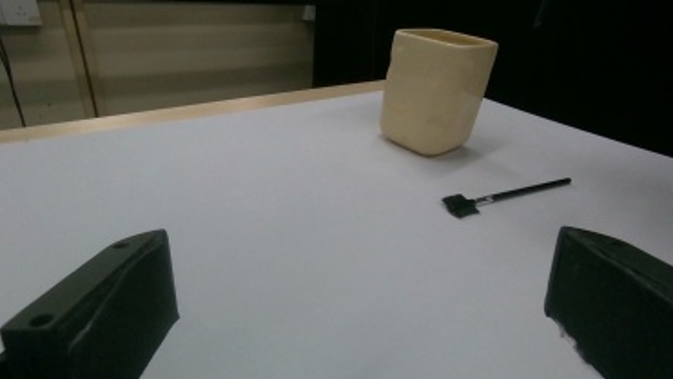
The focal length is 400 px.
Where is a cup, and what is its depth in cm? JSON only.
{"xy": [436, 89], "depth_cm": 36.7}
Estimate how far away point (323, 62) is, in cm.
140.8
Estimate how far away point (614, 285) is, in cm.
6.5
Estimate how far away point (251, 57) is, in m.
1.662
